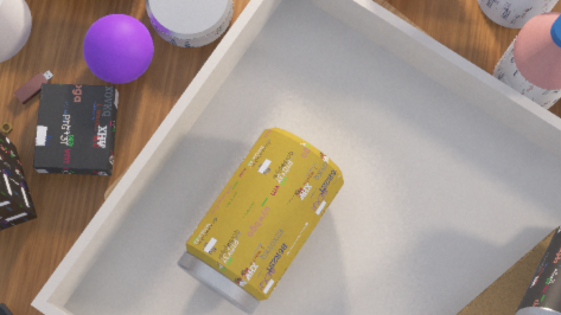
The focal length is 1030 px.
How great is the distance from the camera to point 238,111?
3.305 feet

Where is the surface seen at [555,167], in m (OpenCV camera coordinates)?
(0.269, 0.010, 0.998)

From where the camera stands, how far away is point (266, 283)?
904mm

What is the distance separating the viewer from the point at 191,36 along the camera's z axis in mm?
992

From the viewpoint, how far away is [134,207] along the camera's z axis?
0.99 meters

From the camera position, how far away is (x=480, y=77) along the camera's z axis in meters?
0.94

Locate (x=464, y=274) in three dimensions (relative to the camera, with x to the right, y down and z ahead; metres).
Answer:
(0.174, 0.111, 0.976)

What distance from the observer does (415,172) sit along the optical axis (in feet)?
3.27

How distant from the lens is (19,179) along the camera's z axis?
3.151ft

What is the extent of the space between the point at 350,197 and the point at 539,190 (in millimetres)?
183

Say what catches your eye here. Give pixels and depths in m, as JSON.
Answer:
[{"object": "jar", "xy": [261, 218], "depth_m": 0.896}]

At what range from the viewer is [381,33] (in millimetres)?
990
